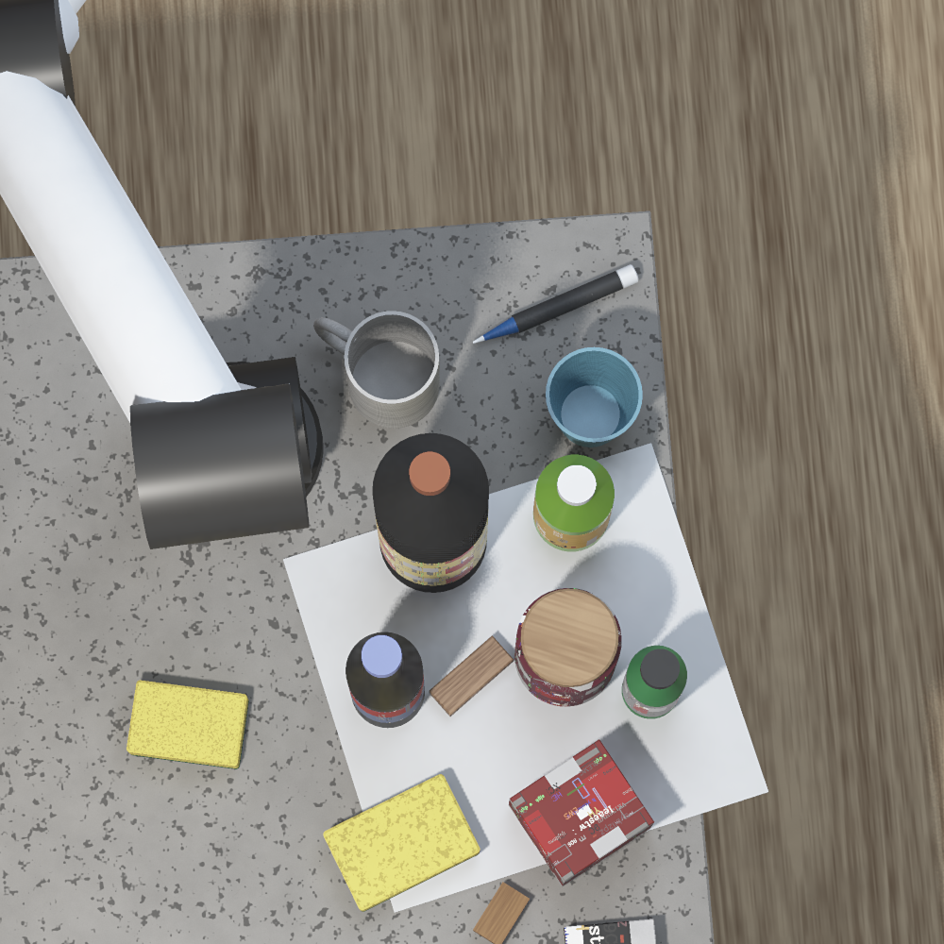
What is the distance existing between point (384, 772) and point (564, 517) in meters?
0.262

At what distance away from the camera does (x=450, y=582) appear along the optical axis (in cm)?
283.3

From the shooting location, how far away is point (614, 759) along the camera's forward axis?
2846 millimetres

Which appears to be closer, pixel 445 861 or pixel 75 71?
pixel 445 861

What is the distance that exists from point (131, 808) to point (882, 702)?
929 millimetres

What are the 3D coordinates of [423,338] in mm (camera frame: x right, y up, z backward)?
(-39, 108, -2846)

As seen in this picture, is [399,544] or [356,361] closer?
[399,544]

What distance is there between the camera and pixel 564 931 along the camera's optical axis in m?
2.819

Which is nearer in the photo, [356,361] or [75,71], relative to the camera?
[356,361]

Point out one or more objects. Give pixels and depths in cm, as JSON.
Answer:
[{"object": "cup", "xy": [594, 396], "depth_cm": 289.8}]

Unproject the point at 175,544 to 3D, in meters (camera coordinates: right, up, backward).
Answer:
(-0.205, -0.050, -2.436)

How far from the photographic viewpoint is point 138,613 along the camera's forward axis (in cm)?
286.9

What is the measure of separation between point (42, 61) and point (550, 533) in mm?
574

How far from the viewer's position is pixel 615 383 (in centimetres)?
287.1

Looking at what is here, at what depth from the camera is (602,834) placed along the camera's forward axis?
9.086 feet

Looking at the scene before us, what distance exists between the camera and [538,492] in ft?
9.129

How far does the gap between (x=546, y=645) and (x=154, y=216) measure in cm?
98.6

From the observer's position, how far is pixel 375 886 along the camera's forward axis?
9.186ft
